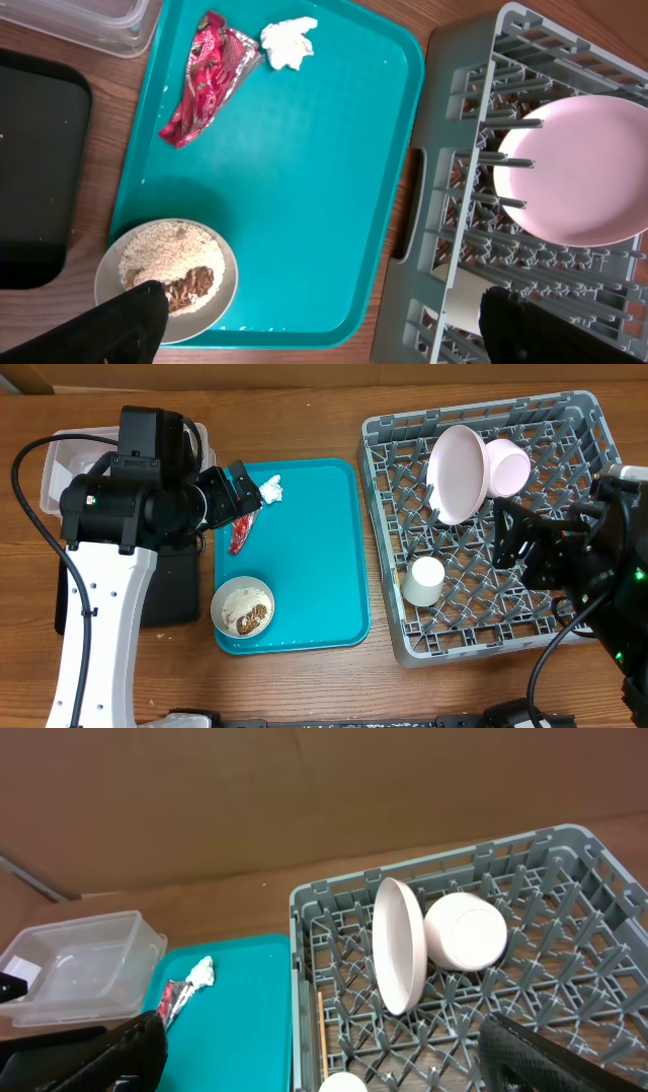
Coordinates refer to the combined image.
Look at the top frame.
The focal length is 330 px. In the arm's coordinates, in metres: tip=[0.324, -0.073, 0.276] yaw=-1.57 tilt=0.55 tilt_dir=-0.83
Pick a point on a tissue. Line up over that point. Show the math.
Tissue: pixel (289, 43)
Spot straight below the gripper: (215, 189)
Offset right in the image ~ 0.073 m
Offset up in the image ~ 0.153 m
Image right, in the arm's axes = (cos(yaw), sin(yaw)) = (cos(-1.57), sin(-1.57)) = (0.001, -1.000)
Image up, in the arm's axes = (-sin(yaw), cos(yaw)) = (1.000, 0.001)
Move = offset right * image right + offset up * image up = 0.073 * (0.001, -1.000) + 0.153 * (1.000, 0.001) = (0.153, -0.073) m
Target = tip + move = (0.324, -0.073) + (0.153, -0.073) = (0.477, -0.146) m
Length of the move = sqrt(0.153**2 + (-0.073)**2) = 0.170 m
Lined up before moving (within 0.02 m)? 0.170 >= 0.02, so no
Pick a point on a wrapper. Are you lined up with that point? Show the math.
Wrapper: pixel (202, 90)
Spot straight below the gripper: (215, 189)
Offset right in the image ~ -0.012 m
Offset up in the image ~ 0.099 m
Image right, in the arm's axes = (cos(yaw), sin(yaw)) = (cos(-1.57), sin(-1.57)) = (0.001, -1.000)
Image up, in the arm's axes = (-sin(yaw), cos(yaw)) = (1.000, 0.001)
Move = offset right * image right + offset up * image up = -0.012 * (0.001, -1.000) + 0.099 * (1.000, 0.001) = (0.099, 0.012) m
Target = tip + move = (0.324, -0.073) + (0.099, 0.012) = (0.423, -0.061) m
Length of the move = sqrt(0.099**2 + 0.012**2) = 0.100 m
Lined up (within 0.02 m)? 0.100 >= 0.02, so no
